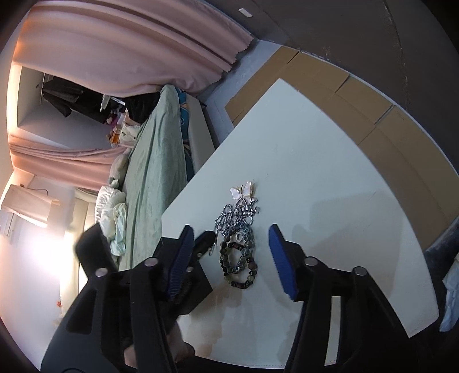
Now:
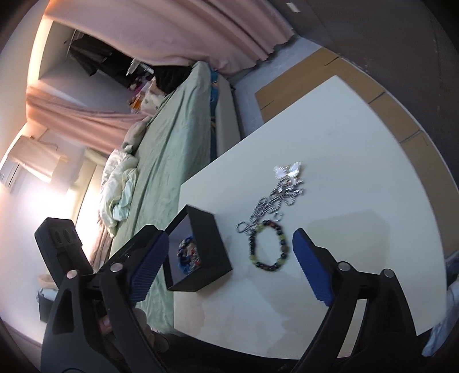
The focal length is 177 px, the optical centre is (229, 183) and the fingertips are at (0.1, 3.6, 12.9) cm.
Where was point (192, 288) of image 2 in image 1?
[187, 311]
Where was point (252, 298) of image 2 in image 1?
[234, 315]
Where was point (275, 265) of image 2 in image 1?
[247, 282]
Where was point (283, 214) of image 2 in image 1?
[244, 234]
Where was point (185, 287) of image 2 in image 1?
[182, 310]
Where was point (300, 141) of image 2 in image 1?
[250, 159]
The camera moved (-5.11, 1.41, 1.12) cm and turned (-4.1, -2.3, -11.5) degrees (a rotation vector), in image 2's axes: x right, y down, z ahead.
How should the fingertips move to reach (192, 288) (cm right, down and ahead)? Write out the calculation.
Match in image 1: (187, 311)
Lens distortion: too large to triangulate
Depth ≈ 25.4 cm
Right of the camera ≈ -6.2 cm
Down from the camera ≈ 17.6 cm
Offset = (right, down, depth) - fingertips = (-6.2, 17.6, 25.4) - (0.1, 3.6, 12.9) = (-6.3, 14.0, 12.5) cm
If I closed now, would that point be between the fingertips? no
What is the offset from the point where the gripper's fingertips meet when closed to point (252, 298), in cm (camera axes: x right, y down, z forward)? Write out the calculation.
Match in image 1: (234, 315)
Lens distortion: too large to triangulate
Depth ≈ 19.3 cm
Right of the camera ≈ 2.9 cm
Down from the camera ≈ 14.9 cm
Offset = (right, down, depth) - fingertips = (2.9, 14.9, 19.3) - (0.1, 3.6, 12.9) = (2.8, 11.3, 6.4) cm
If I closed now, would that point be between the fingertips? no
